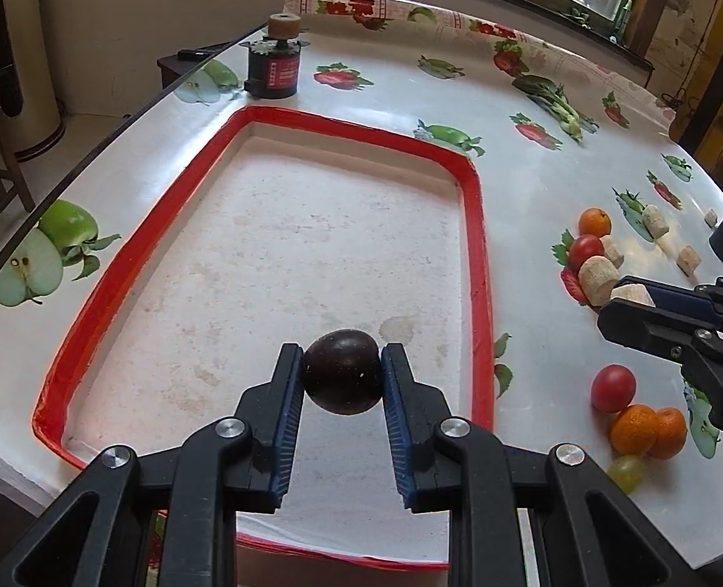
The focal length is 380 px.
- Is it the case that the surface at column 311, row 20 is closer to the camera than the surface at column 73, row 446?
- No.
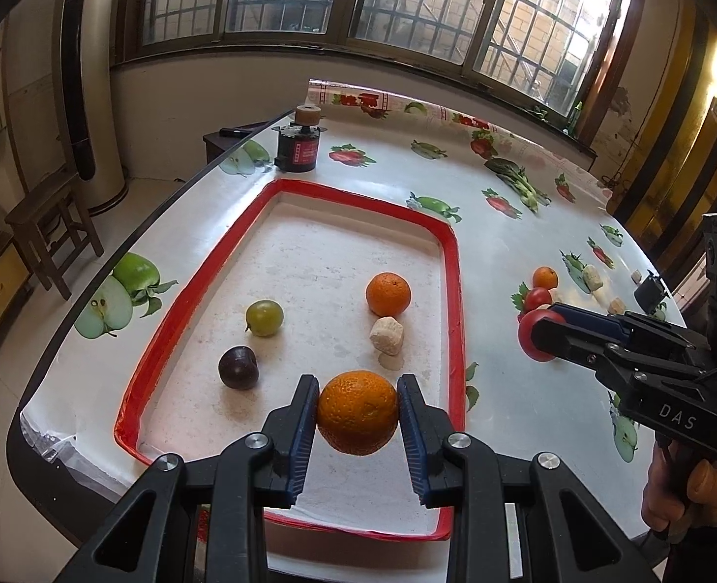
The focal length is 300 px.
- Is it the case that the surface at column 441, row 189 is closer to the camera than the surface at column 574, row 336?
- No.
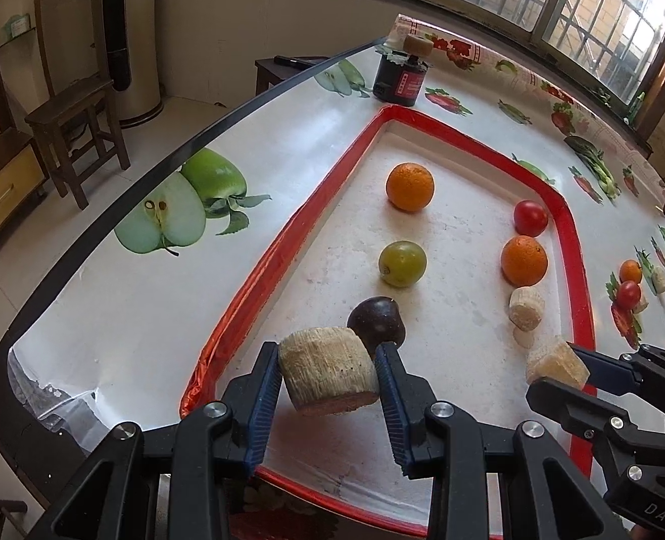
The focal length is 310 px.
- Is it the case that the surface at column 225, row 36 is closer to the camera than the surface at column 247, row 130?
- No.
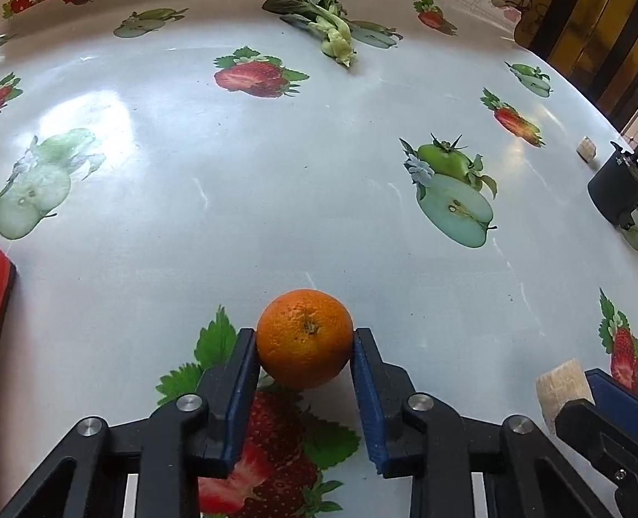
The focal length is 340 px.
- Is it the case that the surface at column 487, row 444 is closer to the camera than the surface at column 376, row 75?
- Yes.
